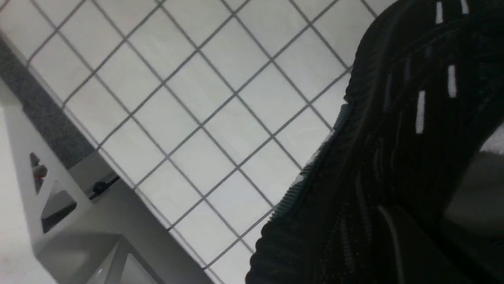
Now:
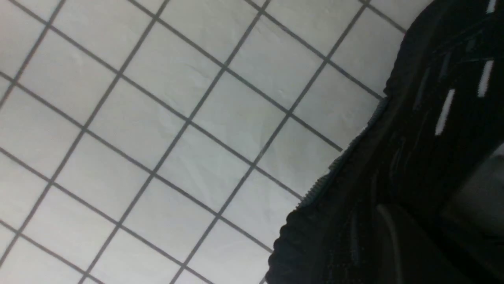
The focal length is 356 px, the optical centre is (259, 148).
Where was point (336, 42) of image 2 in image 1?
out of view
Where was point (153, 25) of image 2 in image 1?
out of view
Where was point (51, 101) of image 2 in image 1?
out of view
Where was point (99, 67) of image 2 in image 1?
out of view
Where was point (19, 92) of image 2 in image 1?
out of view
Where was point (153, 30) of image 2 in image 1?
out of view
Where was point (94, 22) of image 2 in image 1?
out of view
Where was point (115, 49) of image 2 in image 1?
out of view
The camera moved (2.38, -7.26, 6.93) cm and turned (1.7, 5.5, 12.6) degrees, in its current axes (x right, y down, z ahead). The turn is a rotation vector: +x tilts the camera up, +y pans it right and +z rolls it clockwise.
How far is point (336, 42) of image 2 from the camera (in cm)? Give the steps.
Match in image 1: out of view, so can't triangulate
Depth: about 21.9 cm
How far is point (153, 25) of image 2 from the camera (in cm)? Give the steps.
Match in image 1: out of view, so can't triangulate
Depth: about 21.6 cm
